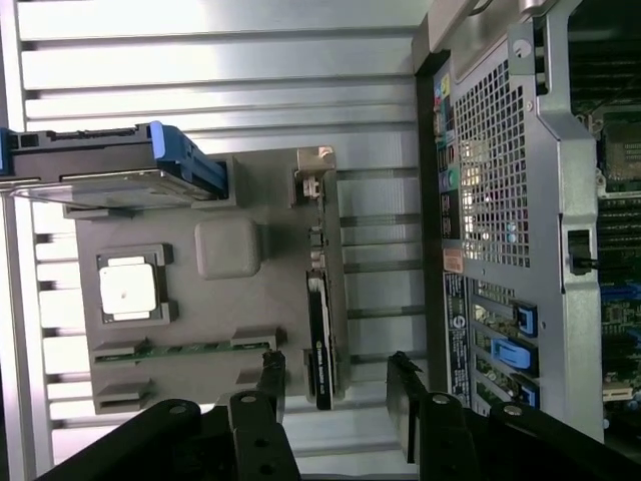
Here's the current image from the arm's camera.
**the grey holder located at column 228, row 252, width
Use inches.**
1.2

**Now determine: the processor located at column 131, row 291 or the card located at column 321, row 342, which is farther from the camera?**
processor

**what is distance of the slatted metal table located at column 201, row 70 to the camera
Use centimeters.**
33.0

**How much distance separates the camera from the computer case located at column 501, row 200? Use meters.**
0.223

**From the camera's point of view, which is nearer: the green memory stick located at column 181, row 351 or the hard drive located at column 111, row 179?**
hard drive

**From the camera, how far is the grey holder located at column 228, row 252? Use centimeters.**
18.8

